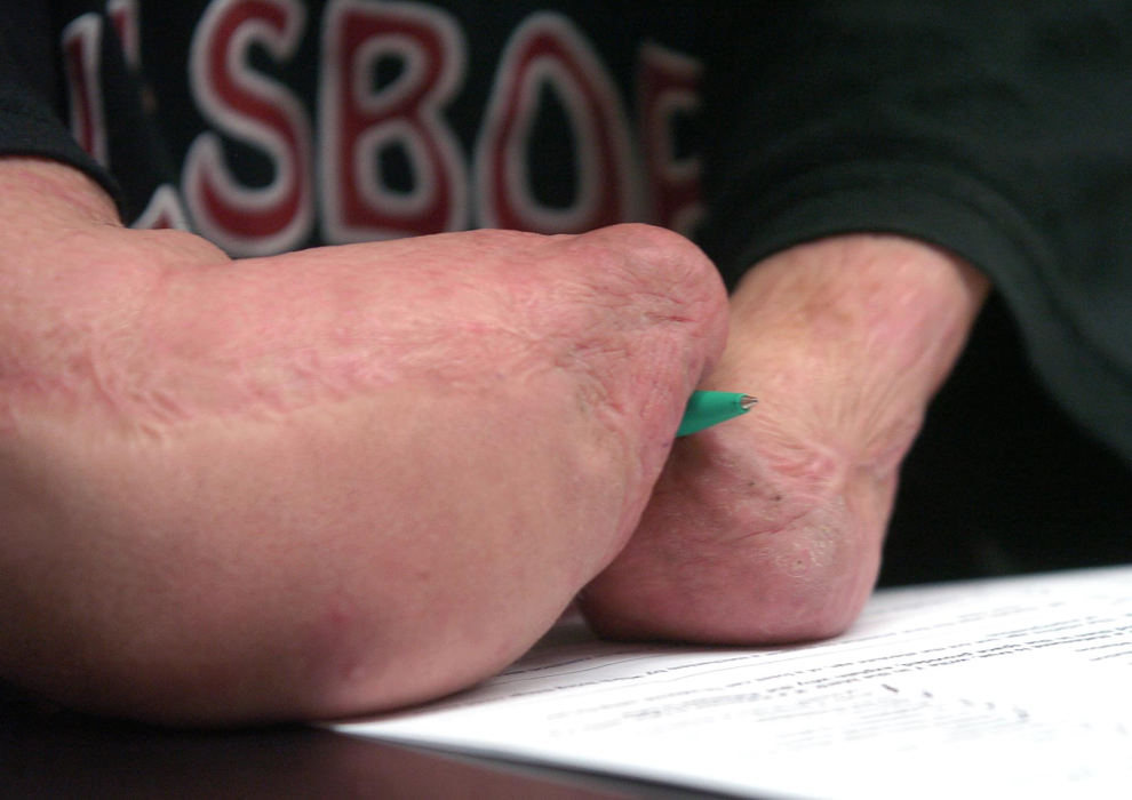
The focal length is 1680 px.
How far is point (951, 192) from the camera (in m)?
0.560
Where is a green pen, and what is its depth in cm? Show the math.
Pixel: (712, 409)
Edge pixels: (676, 431), (751, 397)
Size in pixels = √((751 − 676)² + (431 − 397)²) = 82 px
Physical size ≈ 2.2 cm
Distance from the camera = focal length × physical size ÷ size in pixels = 1680 × 2.2 ÷ 82 = 45.1 cm
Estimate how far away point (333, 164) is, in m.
0.626
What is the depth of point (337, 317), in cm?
39.1
